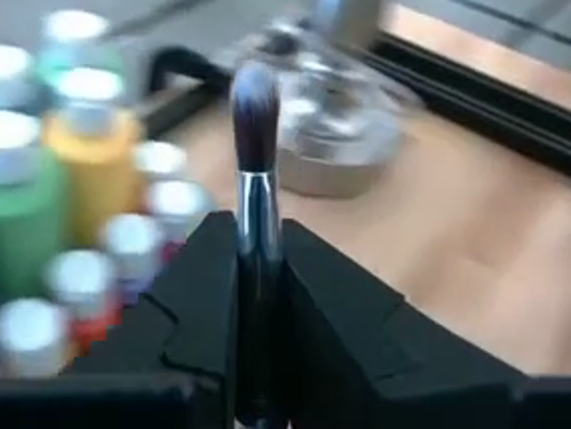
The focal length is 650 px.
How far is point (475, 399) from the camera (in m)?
0.04
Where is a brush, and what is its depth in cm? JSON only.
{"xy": [255, 85], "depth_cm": 9.6}
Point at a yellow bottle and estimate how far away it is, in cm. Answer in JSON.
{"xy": [91, 127], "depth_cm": 31.2}
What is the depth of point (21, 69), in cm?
31.5
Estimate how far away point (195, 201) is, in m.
0.35
